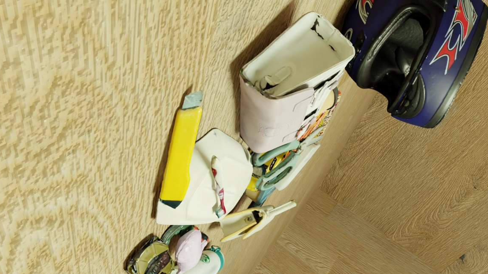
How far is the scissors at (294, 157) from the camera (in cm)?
69.7
